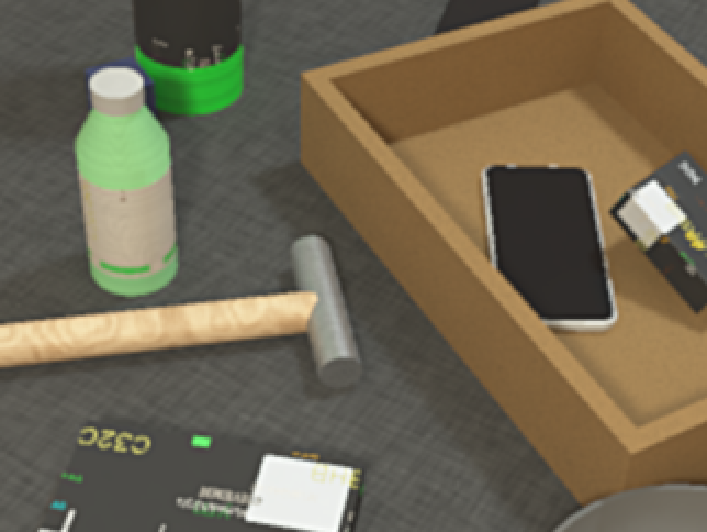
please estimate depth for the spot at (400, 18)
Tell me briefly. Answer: 122.7 centimeters.
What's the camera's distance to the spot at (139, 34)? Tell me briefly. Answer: Estimated at 109.7 centimeters.
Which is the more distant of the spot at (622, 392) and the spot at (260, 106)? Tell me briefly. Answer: Probably the spot at (260, 106).
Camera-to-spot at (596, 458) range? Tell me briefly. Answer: Close to 83.0 centimeters.
